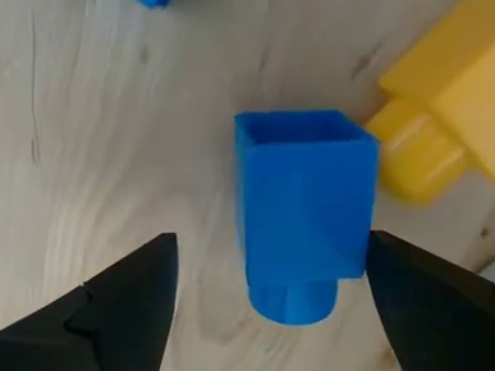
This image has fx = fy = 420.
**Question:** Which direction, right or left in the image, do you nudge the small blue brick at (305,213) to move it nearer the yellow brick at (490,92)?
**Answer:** right

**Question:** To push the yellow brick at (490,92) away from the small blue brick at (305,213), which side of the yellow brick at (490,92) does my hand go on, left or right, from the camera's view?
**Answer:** left

